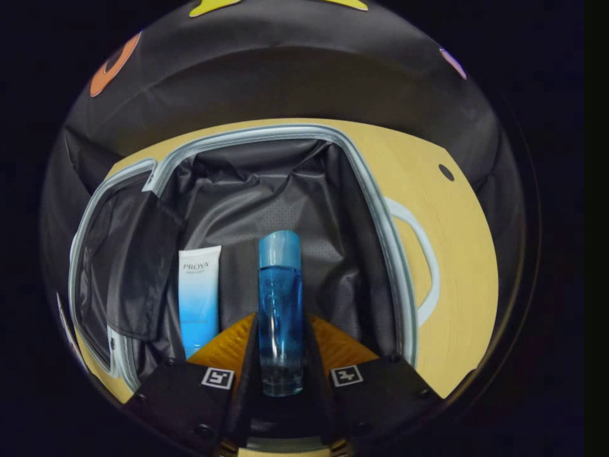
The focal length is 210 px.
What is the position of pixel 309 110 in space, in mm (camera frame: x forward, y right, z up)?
(470, 25, 352)

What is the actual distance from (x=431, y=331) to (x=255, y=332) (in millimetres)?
227

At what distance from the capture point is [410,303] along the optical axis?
137 millimetres

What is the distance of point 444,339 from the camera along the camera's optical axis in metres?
0.19

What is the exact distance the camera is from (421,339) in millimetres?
193

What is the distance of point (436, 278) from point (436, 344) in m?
0.10

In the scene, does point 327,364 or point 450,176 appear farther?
point 450,176

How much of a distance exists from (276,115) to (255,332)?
1.799 ft

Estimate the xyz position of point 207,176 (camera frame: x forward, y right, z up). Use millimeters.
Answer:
(290, -146, 95)

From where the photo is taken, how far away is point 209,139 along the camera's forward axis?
0.811ft

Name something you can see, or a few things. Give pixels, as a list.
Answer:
- tube (198, 299)
- open suitcase (381, 209)

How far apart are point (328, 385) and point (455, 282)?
0.902 ft

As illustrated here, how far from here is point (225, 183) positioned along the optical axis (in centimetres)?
29.1

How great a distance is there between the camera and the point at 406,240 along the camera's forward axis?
0.890ft

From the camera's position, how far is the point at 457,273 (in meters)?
0.24

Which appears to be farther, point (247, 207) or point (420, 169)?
point (420, 169)

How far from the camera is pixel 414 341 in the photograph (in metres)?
0.12
